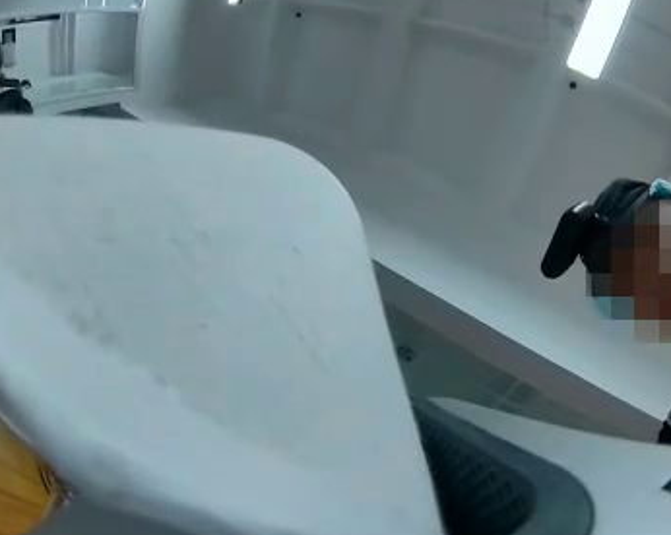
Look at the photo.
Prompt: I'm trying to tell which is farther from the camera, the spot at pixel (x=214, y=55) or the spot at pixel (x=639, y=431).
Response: The spot at pixel (x=214, y=55)

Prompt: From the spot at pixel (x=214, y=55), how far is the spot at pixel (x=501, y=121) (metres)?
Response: ~3.7 m

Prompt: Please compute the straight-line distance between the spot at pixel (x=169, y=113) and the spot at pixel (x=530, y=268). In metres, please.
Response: ~4.3 m

